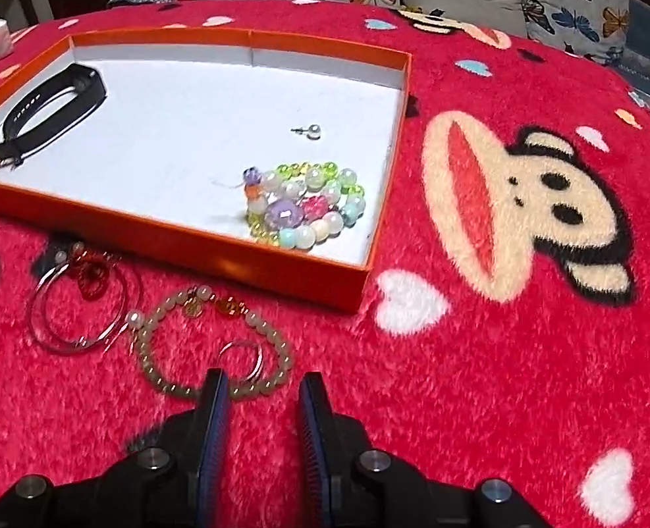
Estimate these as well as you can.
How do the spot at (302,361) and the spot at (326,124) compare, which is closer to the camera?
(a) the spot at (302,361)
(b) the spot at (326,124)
a
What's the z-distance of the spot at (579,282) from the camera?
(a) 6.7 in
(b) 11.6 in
a
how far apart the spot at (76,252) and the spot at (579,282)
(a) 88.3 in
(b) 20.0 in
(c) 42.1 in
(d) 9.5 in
d
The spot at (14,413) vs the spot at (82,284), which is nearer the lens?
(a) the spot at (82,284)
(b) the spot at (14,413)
b
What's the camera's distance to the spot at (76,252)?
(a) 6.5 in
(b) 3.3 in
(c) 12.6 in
a
